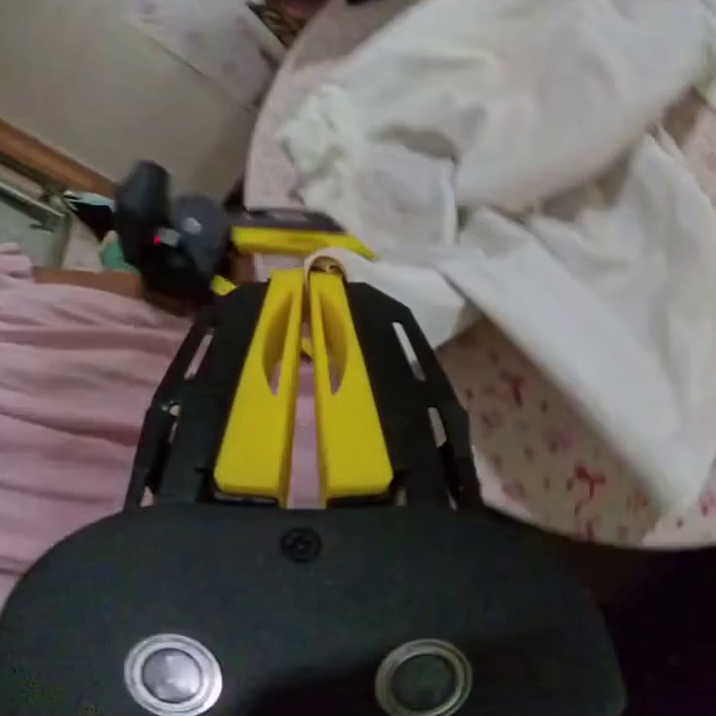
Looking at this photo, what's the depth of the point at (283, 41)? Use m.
roughly 1.514 m
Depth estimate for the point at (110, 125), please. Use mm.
roughly 1553 mm
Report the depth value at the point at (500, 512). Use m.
roughly 0.302 m
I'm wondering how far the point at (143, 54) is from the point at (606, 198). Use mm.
roughly 2495 mm
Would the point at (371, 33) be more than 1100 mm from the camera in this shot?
no
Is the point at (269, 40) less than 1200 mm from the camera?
no
